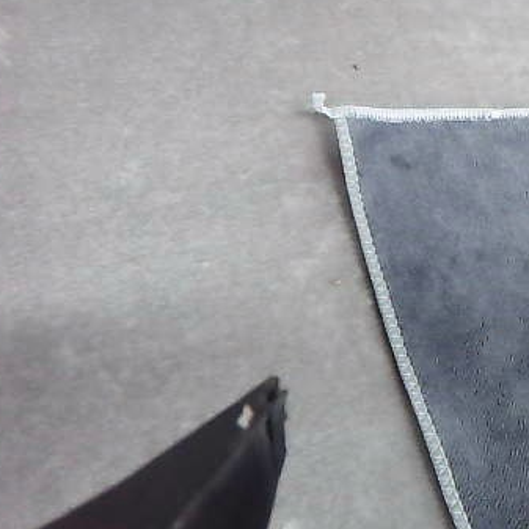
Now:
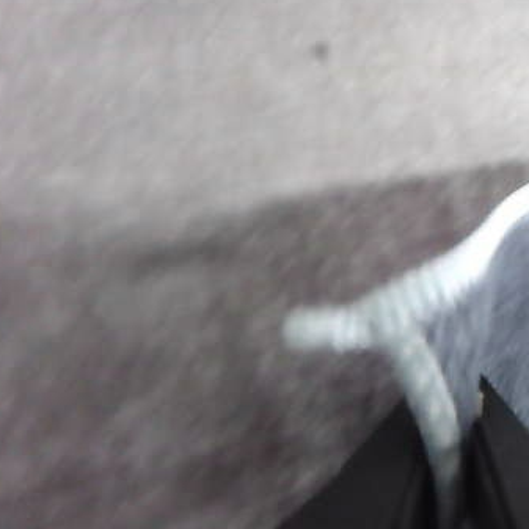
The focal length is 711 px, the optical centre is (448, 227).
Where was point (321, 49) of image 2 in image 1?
[354, 66]
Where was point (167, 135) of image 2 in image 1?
[303, 84]
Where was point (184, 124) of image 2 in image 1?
[308, 82]
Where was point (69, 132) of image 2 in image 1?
[275, 81]
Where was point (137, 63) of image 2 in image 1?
[294, 65]
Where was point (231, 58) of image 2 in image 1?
[323, 66]
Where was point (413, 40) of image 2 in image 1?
[391, 65]
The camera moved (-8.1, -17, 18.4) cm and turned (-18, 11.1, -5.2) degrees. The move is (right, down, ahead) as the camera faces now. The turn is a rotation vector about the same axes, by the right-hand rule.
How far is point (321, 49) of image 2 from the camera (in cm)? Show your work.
Match in image 1: (354, 66)
Lens distortion: small
Without the rotation = (354, 66) rotated by (18, -11.1, 5.2) degrees = (213, -229)
Disparity in y = -229 - 49 = -278 px
Pixels from centre = -229 - 227 = -456 px
Depth = (focal length · move down - pixels from centre · move ahead) / disparity = (711 · (-17) - (-456) · 18.4) / (-278) = (-12087 - (-8390.4)) / (-278) = -3696.6 / (-278) = 13.3 cm
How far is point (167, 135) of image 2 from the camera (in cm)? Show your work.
Match in image 1: (303, 84)
Lens distortion: small
Without the rotation = (303, 84) rotated by (18, -11.1, 5.2) degrees = (148, -216)
Disparity in y = -216 - 135 = -351 px
Pixels from centre = -216 - 227 = -443 px
Depth = (focal length · move down - pixels from centre · move ahead) / disparity = (711 · (-17) - (-443) · 18.4) / (-351) = (-12087 - (-8151.2)) / (-351) = -3935.8 / (-351) = 11.2 cm
